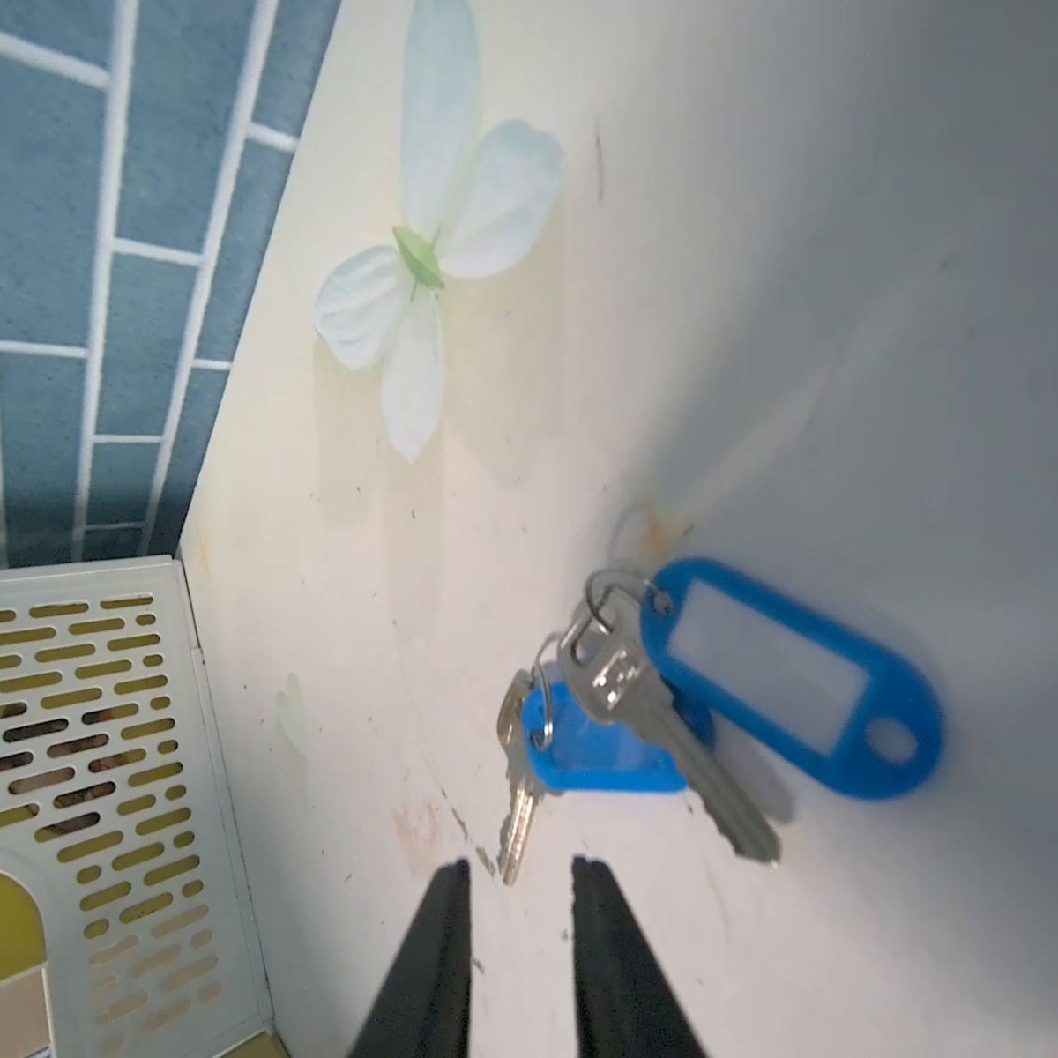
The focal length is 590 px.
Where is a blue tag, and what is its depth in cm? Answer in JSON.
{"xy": [835, 703], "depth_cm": 9.3}
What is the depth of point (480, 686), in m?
0.162
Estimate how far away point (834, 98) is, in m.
0.088
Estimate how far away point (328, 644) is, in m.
0.234
